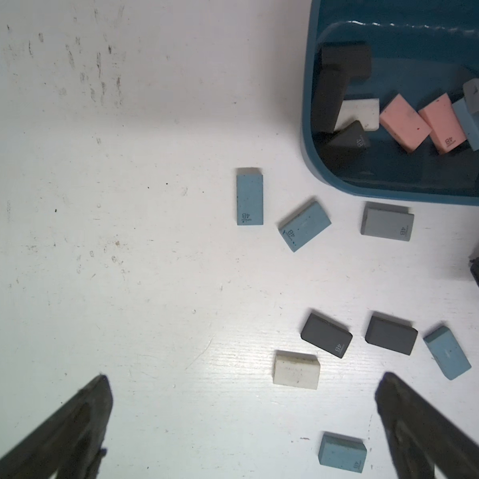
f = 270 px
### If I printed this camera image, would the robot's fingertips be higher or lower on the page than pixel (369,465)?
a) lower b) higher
b

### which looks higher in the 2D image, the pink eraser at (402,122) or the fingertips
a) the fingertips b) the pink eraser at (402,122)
b

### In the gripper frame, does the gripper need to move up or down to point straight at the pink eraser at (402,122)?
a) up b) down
a

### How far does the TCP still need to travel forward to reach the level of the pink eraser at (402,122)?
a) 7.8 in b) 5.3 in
a

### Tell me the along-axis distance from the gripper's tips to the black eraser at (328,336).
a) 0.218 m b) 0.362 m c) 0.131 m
c

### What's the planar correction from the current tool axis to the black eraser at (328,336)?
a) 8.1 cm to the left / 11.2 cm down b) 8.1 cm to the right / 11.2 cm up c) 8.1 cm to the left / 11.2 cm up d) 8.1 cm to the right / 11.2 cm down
d

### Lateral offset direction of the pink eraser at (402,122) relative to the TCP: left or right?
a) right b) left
a

